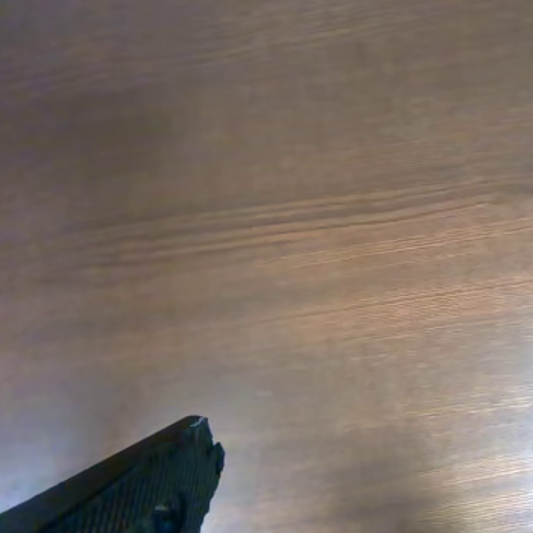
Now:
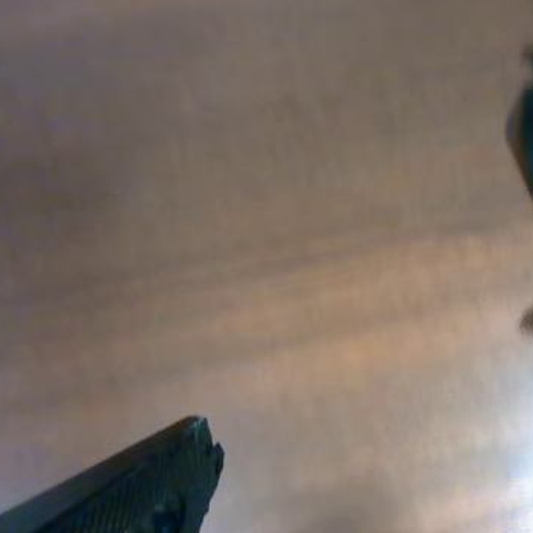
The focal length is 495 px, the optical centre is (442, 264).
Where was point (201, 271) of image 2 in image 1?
[259, 210]
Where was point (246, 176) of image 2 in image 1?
[310, 120]
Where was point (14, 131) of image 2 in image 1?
[90, 59]
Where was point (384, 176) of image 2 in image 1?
[447, 131]
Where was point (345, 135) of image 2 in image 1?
[411, 86]
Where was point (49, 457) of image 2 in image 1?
[106, 376]
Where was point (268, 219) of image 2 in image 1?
[328, 164]
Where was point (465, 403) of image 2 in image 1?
[508, 364]
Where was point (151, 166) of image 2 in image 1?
[217, 103]
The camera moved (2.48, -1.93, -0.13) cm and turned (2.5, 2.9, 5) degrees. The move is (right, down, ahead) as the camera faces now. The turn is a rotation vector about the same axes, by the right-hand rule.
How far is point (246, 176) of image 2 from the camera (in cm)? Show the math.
Match in image 1: (310, 120)
Lens distortion: small
With the camera's turn undone = (310, 120) rotated by (-2.5, -2.9, -5) degrees = (273, 154)
Disparity in x = 273 − 246 = 27 px
Pixels from centre = 273 − 442 = -169 px
Depth = (focal length × move right − pixels from centre × move ahead) / disparity = (495 × 2.48 − (-169) × (-0.13)) / 27 = (1227.6 − 21.97) / 27 = 1205.63 / 27 = 44.7 cm
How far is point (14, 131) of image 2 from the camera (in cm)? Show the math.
Match in image 1: (90, 59)
Lens distortion: too large to triangulate
Depth by eye ≈ 43.9 cm
